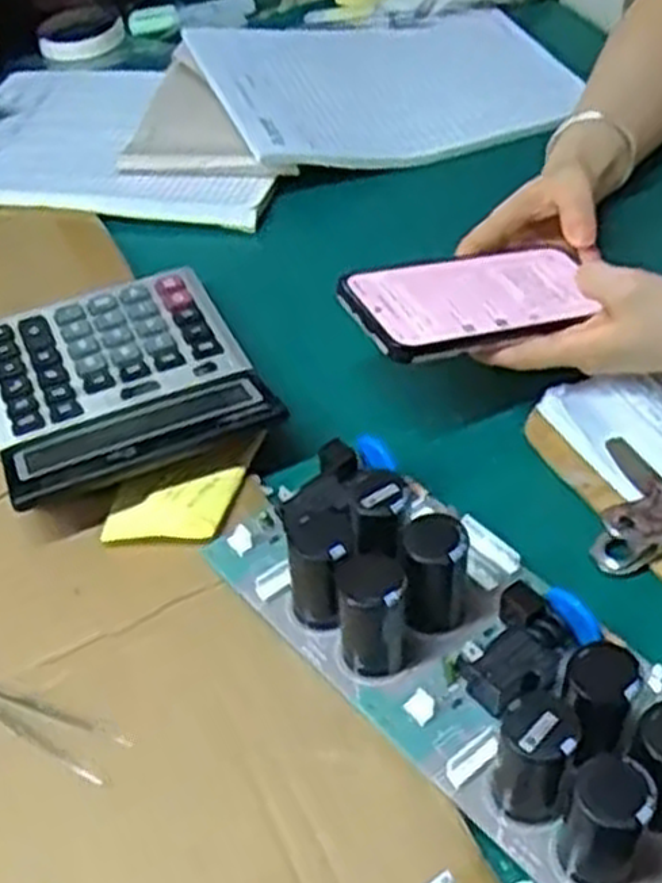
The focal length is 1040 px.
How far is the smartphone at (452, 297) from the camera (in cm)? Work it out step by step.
Edges: (355, 322), (580, 290)
True size parallel to the image plane ≈ 12.6 cm
Size in the image = sqrt((580 - 355)^2 + (322 - 290)^2) = 227 px
Depth = focal length * true size / size in the image = 1040 * 12.6 / 227 = 57.7 cm
